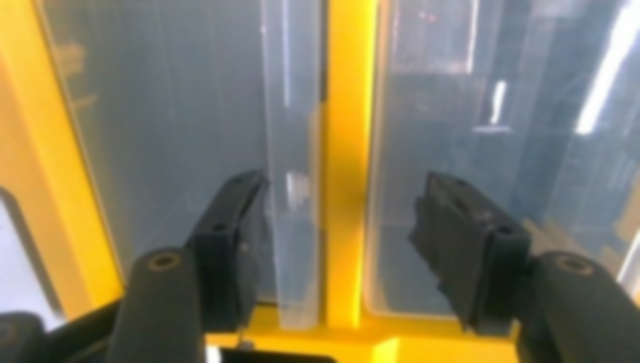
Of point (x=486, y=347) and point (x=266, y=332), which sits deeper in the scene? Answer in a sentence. I think point (x=266, y=332).
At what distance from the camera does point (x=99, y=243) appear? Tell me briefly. Somewhere near 0.126 m.
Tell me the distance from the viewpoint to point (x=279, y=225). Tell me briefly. Close to 0.106 m.
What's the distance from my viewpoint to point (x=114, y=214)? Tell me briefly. Roughly 0.125 m.
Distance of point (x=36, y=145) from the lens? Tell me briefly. 0.101 m or so.
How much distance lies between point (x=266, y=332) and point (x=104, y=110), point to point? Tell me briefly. Approximately 0.093 m.
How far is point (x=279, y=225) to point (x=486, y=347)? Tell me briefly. 0.070 m or so.
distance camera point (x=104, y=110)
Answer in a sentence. It's 0.110 m away.
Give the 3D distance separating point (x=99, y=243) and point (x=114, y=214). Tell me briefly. Just about 0.013 m.
